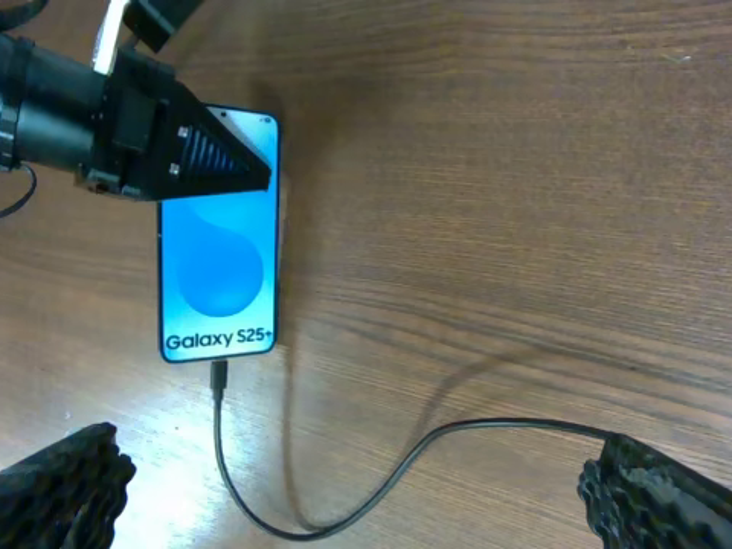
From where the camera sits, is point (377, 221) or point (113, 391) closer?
point (377, 221)

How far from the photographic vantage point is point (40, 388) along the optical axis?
47.6cm

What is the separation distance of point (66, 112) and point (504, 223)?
22.8 cm

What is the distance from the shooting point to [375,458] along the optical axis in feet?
1.02

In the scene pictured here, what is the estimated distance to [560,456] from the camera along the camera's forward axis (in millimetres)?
261

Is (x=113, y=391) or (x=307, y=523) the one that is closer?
(x=307, y=523)

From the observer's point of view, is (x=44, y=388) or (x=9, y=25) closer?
(x=9, y=25)

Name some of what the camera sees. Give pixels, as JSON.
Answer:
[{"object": "cable", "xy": [389, 481]}]

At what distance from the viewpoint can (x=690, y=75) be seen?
9.17 inches

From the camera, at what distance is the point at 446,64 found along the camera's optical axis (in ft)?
0.94

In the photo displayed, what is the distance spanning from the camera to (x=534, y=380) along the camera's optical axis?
26.7 cm

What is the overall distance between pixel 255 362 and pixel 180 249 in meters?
0.10

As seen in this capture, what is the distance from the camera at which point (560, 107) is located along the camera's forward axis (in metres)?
0.26

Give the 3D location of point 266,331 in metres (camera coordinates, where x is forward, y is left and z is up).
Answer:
(0.328, 0.066, -0.038)

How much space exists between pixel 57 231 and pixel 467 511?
432mm

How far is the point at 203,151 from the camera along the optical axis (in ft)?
0.89

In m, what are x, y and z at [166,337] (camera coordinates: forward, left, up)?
(0.299, 0.121, -0.038)

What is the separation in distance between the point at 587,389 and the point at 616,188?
10.3 cm
